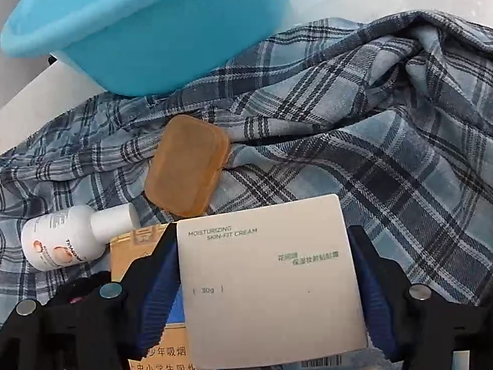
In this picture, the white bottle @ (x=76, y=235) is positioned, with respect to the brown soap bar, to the left.
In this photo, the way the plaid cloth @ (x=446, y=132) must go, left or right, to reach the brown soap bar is left.
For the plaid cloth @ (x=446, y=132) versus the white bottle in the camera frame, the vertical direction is up.
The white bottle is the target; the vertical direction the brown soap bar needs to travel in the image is down.
